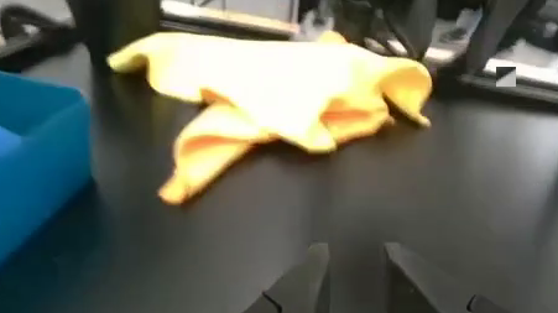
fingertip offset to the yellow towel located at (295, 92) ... left: 38 millimetres, up: 15 millimetres, forward: 328 millimetres
